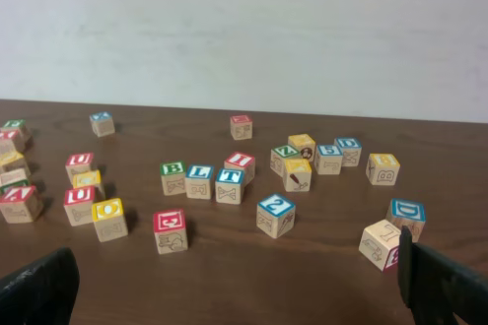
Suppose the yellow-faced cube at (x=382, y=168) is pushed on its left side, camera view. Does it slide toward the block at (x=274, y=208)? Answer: no
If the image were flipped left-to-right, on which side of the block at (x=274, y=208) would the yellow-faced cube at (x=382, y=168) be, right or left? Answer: left
